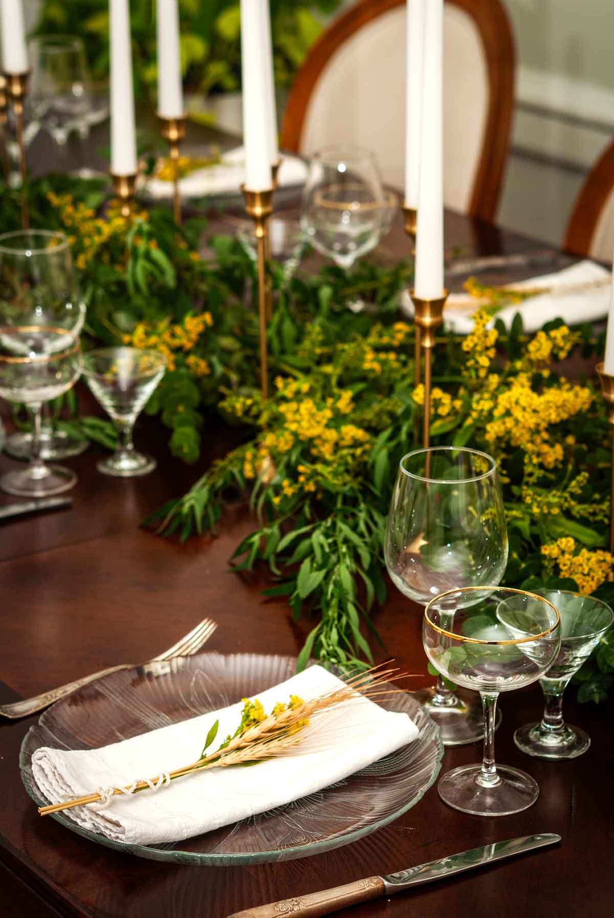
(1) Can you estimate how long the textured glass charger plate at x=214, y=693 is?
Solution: 0.26 m.
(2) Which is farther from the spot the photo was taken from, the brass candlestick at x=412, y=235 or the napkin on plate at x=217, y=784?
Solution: The brass candlestick.
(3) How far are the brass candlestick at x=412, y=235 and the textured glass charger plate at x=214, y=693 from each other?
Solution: 0.52 m.
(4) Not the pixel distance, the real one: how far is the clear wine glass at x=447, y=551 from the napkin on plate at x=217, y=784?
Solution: 0.23 m.
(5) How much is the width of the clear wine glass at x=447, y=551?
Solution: 0.08 m.
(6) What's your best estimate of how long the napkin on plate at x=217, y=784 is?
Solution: 0.25 m.
